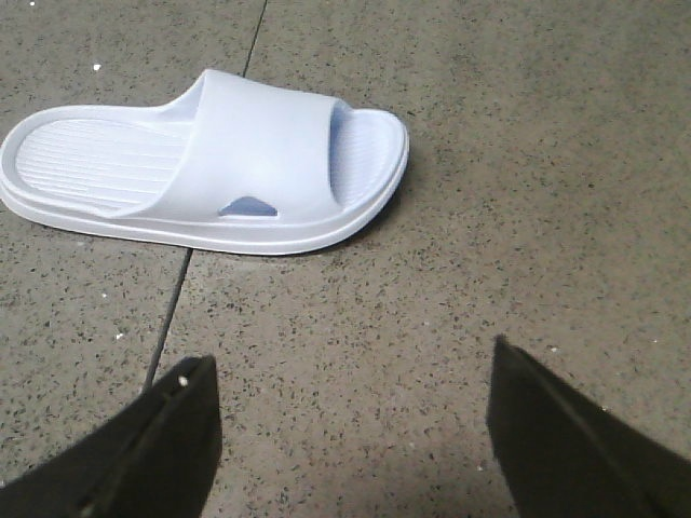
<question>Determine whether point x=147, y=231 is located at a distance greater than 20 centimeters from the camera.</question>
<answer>Yes</answer>
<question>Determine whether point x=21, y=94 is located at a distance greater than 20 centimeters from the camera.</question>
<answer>Yes</answer>
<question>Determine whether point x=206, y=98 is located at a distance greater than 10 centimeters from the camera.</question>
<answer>Yes</answer>
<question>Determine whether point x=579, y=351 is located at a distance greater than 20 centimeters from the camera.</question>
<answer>Yes</answer>
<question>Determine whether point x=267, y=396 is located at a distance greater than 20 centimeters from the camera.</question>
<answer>Yes</answer>
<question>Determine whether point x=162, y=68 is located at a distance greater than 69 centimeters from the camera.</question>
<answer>No</answer>
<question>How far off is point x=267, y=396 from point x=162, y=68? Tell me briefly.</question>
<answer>It's about 26.5 centimeters.</answer>
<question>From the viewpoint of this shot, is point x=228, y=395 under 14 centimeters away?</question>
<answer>No</answer>
